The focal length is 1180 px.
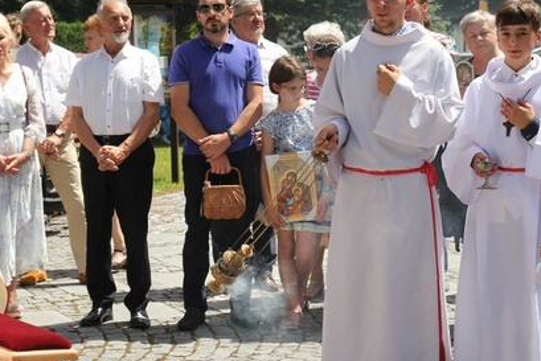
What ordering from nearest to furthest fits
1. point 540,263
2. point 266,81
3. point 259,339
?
point 540,263 < point 259,339 < point 266,81

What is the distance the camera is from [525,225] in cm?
580

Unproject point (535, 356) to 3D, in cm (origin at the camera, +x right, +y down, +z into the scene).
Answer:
(125, 83, 570)

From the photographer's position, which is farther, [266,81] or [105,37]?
[266,81]

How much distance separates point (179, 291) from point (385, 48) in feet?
12.2

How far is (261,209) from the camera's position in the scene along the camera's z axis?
8355 millimetres

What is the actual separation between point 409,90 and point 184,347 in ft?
8.17

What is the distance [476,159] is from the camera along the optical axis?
5.85 meters

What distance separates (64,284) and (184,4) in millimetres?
24489

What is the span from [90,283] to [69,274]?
211 centimetres

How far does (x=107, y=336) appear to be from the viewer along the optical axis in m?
7.63

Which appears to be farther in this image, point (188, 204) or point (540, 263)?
point (188, 204)

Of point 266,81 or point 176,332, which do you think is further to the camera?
point 266,81

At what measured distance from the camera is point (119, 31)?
814 centimetres

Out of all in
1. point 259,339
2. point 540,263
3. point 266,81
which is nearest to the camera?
point 540,263

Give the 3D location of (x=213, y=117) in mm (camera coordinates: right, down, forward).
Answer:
(-386, -431, 7972)

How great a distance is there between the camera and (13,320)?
2516 mm

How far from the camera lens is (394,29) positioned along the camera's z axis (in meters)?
6.05

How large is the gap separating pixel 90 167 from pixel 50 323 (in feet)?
3.62

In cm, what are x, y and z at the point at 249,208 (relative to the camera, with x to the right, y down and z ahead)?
(-15, 19, 823)

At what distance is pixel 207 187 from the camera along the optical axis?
25.6 ft

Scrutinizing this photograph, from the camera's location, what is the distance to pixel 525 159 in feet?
19.1

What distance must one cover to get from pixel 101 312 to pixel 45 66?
2868 millimetres
